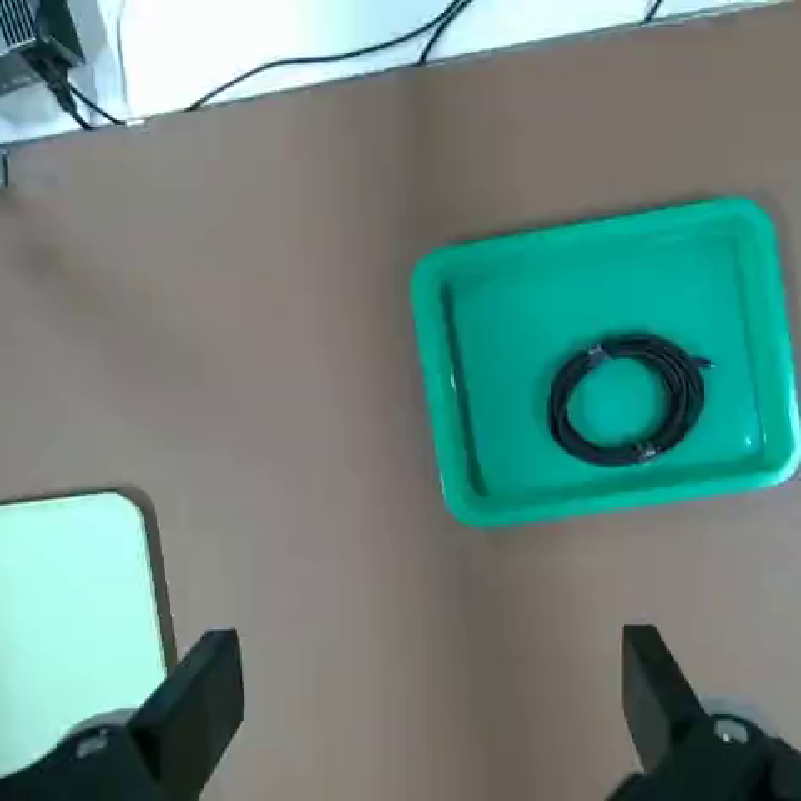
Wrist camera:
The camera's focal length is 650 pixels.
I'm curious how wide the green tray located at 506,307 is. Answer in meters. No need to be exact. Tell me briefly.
I'd put it at 0.33 metres.

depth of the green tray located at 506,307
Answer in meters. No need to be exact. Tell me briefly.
Around 0.63 metres.

